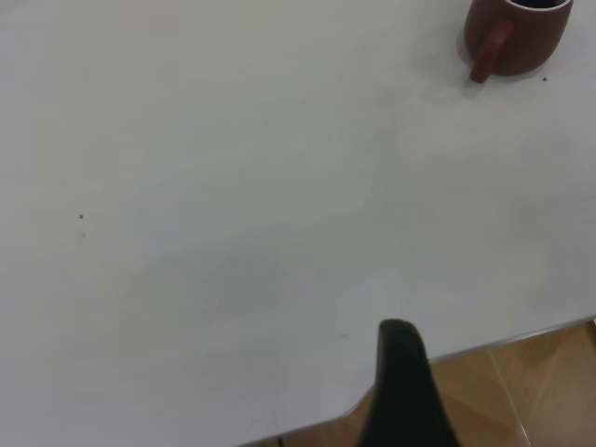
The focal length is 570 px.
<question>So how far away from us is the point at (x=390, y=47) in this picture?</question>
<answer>62.3 cm.</answer>
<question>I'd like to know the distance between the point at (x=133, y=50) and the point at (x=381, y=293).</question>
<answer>37.9 cm.</answer>
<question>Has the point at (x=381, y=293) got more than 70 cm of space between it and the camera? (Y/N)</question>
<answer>N.</answer>
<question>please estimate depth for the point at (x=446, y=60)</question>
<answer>61.3 cm.</answer>
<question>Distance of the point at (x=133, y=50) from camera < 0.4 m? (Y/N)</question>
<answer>N.</answer>
